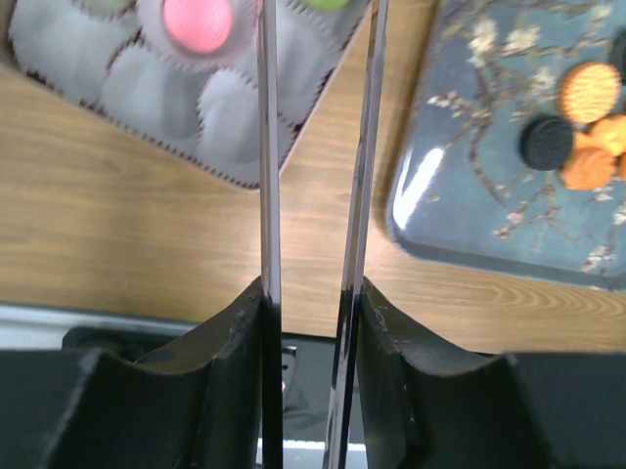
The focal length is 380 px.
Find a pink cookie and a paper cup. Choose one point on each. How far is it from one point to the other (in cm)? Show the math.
Pink cookie: pixel (199, 24), depth ≈ 24.9 cm
Paper cup: pixel (149, 98), depth ≈ 24.8 cm
Offset across the image ≈ 5.8 cm
Depth offset = 24.9 - 24.8 = 0.1 cm
Total distance = sqrt(offset across the image^2 + depth offset^2) = sqrt(5.8^2 + 0.1^2) = 5.8 cm
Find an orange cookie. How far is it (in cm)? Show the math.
Pixel: (590, 88)
Edge pixels: (589, 63), (589, 122)
Size in the image = 122 - 63 = 59 px
Actual size ≈ 4.7 cm
Distance from the camera = focal length * actual size / size in the image = 380 * 4.7 / 59 = 30.3 cm
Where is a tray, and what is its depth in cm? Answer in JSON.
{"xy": [468, 207], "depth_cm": 34.2}
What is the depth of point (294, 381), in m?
0.373
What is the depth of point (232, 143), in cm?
29.0
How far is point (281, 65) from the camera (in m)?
0.280
